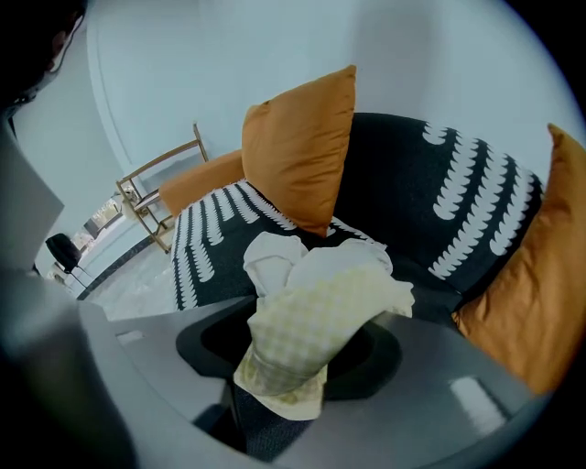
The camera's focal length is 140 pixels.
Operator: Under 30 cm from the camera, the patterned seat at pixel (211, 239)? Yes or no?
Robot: no
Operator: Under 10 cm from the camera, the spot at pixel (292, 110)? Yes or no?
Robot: no
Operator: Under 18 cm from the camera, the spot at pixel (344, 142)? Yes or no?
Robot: no
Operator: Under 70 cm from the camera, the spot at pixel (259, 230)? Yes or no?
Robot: yes
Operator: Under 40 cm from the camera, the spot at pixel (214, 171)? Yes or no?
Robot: no
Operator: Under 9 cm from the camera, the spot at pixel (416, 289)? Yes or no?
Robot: no
